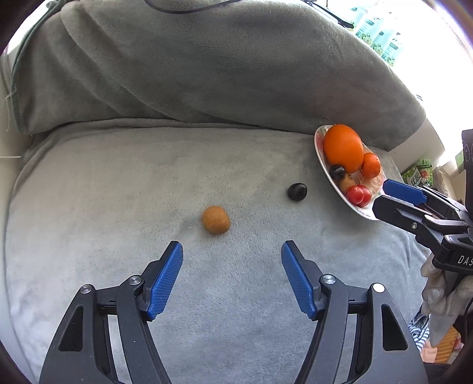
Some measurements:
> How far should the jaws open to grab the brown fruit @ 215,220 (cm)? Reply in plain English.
From the image, the width of the brown fruit @ 215,220 is estimated at 2.5 centimetres.
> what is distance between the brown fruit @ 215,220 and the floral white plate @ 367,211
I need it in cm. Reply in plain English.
The floral white plate @ 367,211 lies at a distance from the brown fruit @ 215,220 of about 21.8 centimetres.
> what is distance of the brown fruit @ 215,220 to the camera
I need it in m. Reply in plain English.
The brown fruit @ 215,220 sits 0.163 metres from the camera.
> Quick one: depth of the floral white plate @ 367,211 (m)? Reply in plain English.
Measured from the camera, the floral white plate @ 367,211 is 0.213 metres away.
